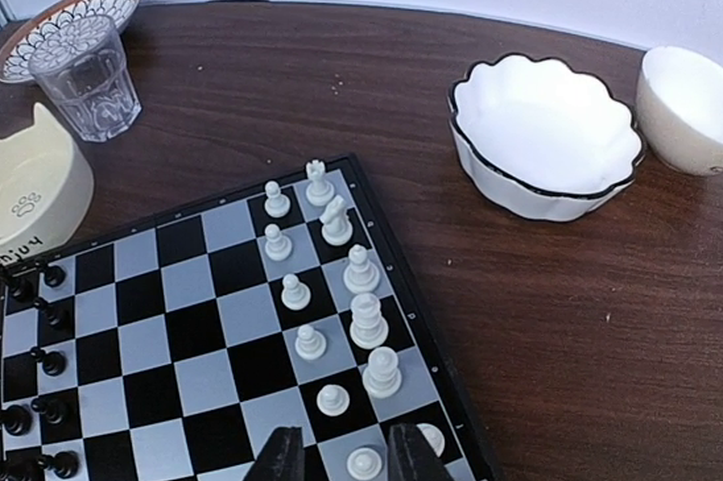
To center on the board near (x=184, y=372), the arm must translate left.
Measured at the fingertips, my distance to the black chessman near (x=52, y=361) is 215 mm.
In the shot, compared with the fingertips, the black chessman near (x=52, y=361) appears higher.
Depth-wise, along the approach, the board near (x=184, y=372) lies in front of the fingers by 104 mm.
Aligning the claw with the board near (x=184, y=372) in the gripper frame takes 86 mm left and 83 mm down.
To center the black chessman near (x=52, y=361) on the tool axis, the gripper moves 172 mm left and 84 mm down.
